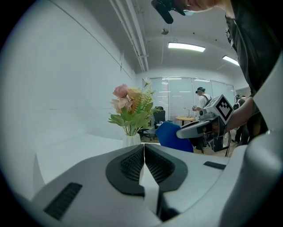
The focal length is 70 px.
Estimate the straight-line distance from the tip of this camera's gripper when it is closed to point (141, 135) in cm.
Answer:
246.8

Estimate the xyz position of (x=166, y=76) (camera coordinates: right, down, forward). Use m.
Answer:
(1.004, -1.455, 2.513)

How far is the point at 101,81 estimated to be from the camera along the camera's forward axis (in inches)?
36.53

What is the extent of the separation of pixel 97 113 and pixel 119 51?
5.363ft

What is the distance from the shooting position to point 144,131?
2574mm

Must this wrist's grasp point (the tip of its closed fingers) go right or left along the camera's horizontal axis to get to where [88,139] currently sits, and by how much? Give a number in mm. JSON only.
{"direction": "left", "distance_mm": 558}

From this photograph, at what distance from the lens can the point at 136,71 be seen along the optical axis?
273.4cm

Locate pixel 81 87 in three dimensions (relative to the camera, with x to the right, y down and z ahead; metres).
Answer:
(-0.723, -0.286, 0.614)

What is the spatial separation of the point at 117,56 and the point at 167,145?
1.912m

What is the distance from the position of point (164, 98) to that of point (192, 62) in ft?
7.354

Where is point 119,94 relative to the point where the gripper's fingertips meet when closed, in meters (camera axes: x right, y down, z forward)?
(-0.062, -0.093, 0.043)

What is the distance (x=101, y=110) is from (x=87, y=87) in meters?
0.411

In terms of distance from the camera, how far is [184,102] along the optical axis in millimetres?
2420

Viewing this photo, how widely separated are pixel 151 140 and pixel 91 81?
2.185m

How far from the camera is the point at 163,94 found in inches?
102.08

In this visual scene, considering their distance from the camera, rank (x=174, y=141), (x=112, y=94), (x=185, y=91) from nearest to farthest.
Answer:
(x=174, y=141), (x=112, y=94), (x=185, y=91)

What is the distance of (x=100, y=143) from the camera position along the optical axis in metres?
0.514

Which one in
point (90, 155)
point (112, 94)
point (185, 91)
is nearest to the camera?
point (90, 155)

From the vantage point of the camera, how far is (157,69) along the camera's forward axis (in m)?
2.572

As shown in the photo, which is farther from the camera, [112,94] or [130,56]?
[130,56]

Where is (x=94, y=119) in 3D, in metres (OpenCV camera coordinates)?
(-0.681, 0.102, 0.828)

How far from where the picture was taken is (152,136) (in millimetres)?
2375

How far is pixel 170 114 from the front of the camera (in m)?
2.551

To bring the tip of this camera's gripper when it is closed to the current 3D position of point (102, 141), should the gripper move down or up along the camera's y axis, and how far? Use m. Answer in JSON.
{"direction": "down", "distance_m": 0.229}

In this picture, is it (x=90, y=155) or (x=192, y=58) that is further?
(x=192, y=58)

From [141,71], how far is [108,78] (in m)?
2.080

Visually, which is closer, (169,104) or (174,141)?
(174,141)
